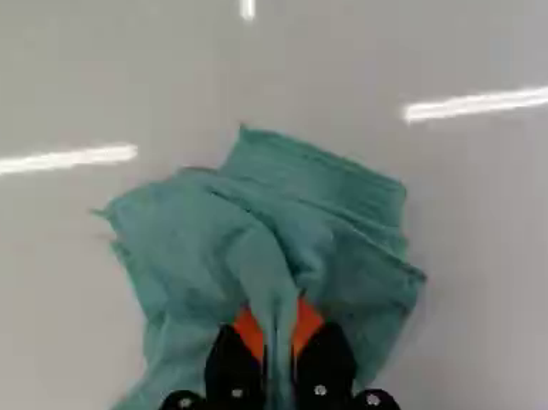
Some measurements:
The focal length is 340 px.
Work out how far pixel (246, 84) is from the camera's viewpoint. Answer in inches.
about 9.7 inches
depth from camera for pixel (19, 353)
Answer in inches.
about 8.3 inches
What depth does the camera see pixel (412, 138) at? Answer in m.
about 0.227 meters
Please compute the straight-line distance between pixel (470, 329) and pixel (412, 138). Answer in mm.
about 125 millimeters
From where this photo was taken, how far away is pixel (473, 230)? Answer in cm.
about 20.9 centimeters
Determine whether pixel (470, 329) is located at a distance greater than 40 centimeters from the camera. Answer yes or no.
no
